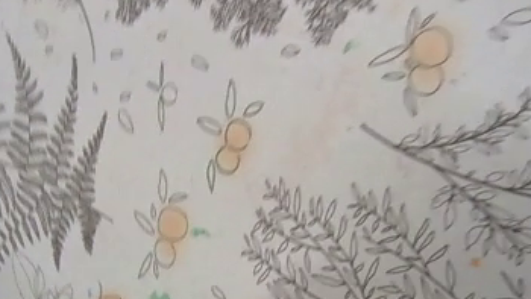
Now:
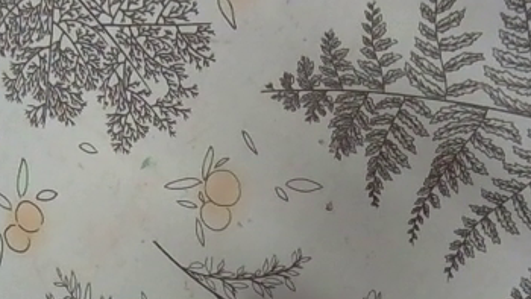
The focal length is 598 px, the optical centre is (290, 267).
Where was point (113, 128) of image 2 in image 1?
[312, 23]
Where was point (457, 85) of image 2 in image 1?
out of view
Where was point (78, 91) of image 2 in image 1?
[278, 0]
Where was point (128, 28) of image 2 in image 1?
out of view
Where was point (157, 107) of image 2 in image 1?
out of view
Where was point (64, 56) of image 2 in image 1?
out of view
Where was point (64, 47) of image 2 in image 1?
out of view
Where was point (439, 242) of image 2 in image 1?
out of view
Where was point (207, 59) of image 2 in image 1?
out of view
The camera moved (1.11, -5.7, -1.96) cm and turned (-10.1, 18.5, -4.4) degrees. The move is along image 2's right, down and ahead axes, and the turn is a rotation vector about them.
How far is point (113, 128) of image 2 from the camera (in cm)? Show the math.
Match in image 1: (312, 23)
Lens distortion: small
Corrected for the turn = (312, 23) rotated by (10.1, -18.5, 4.4) degrees = (132, -129)
Shift in y = -129 − 128 = -257 px
Pixels from centre = -129 − 267 = -396 px
Depth = (focal length × move down − pixels from centre × move ahead) / shift = (598 × (-5.7) − (-396) × (-1.96)) / (-257) = (-3408.6 − 776.16) / (-257) = -4184.76 / (-257) = 16.3 cm
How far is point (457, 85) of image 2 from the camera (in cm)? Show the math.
Match in image 1: out of view, so can't triangulate
Estimated depth ≈ 14.0 cm
